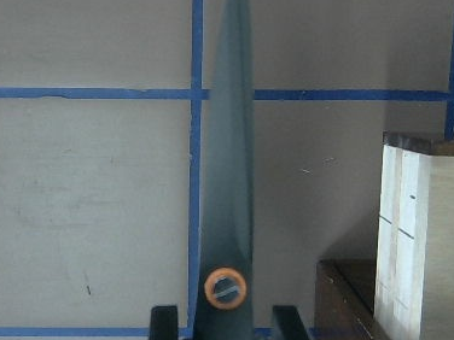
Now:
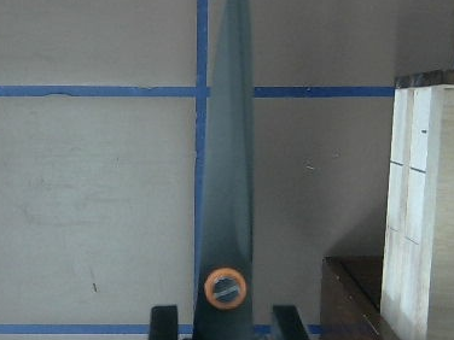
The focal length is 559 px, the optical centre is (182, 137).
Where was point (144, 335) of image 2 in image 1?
[140, 337]
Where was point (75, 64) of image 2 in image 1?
[69, 66]
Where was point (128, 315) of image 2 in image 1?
[122, 318]
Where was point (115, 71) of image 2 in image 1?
[109, 73]
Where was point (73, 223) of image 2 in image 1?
[66, 226]
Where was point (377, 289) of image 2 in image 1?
[370, 294]
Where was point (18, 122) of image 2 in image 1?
[12, 124]
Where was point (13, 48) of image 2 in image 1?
[7, 50]
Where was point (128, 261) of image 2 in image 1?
[122, 263]
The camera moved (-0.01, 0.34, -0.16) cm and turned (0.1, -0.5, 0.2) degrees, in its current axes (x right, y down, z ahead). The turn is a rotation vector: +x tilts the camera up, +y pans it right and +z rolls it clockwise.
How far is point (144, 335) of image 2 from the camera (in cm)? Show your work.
Same point in image 1: (140, 337)
Lens distortion: small
Without the rotation = (140, 337) rotated by (-0.1, 0.5, -0.2) degrees = (146, 338)
Parallax in y = 338 - 335 = 3 px, too small to triangulate
Depth ≈ 56.3 cm
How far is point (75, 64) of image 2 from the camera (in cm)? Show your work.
Same point in image 1: (69, 66)
Lens distortion: small
Without the rotation = (69, 66) rotated by (-0.1, 0.5, -0.2) degrees = (74, 67)
Parallax in y = 67 - 64 = 3 px, too small to triangulate
Depth ≈ 52.1 cm
